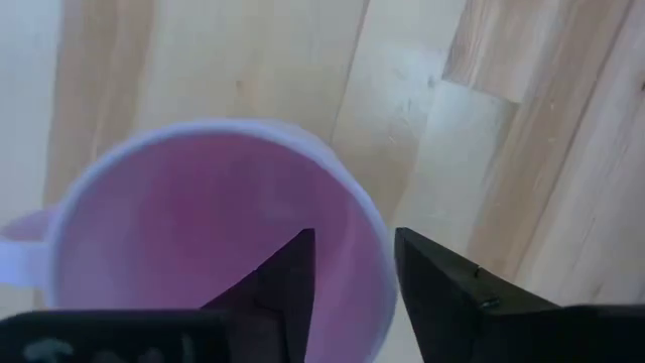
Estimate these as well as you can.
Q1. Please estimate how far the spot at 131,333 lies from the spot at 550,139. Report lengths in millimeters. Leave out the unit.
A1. 202

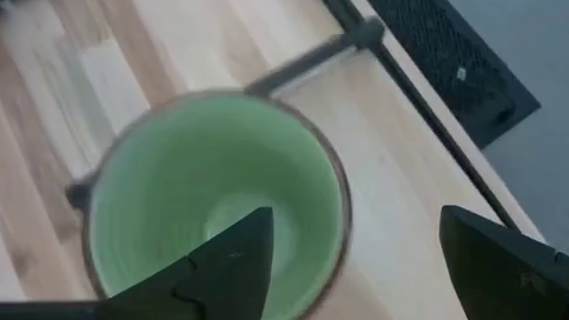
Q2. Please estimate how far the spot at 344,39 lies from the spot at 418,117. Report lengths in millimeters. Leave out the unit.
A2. 72

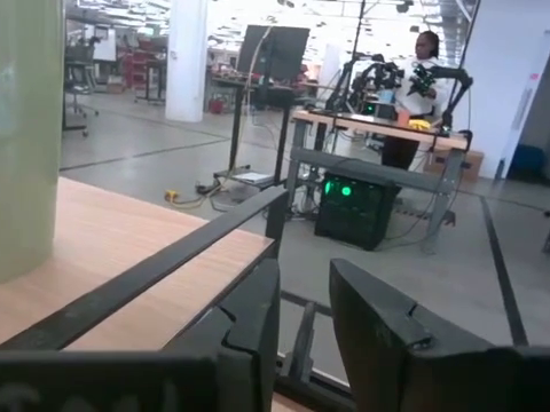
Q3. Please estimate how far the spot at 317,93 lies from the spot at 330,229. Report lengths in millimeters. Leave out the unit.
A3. 1581

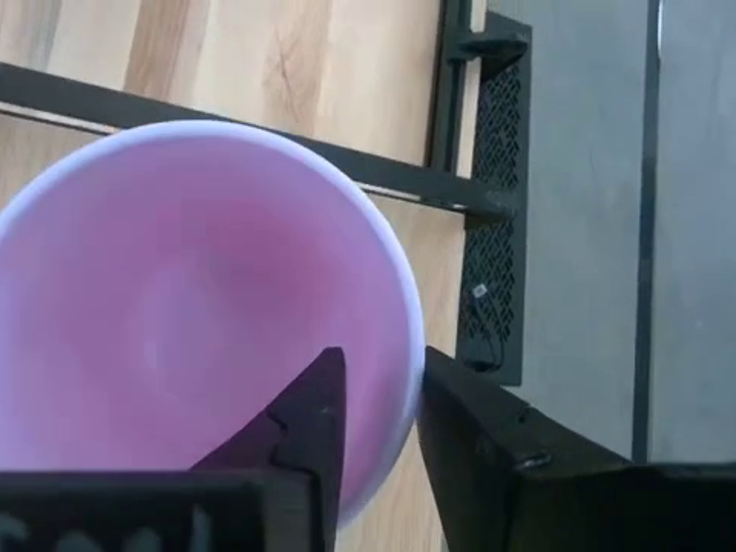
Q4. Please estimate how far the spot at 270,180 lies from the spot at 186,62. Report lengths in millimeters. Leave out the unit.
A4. 279

